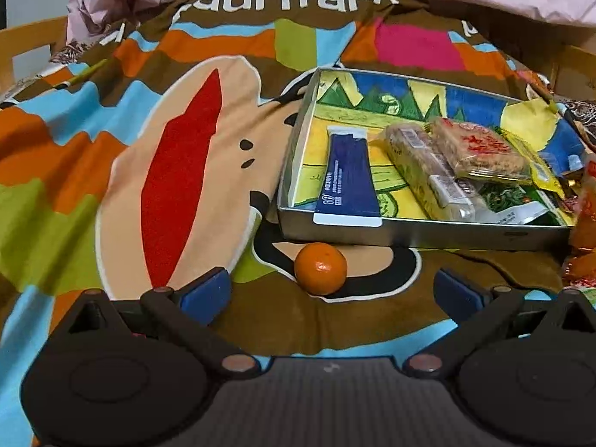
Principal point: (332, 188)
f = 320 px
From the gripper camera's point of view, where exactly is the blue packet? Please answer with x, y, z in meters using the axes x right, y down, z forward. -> (0.010, 0.005, 0.217)
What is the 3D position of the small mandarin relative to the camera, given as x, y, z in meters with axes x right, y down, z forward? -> (-0.008, 0.041, 0.184)
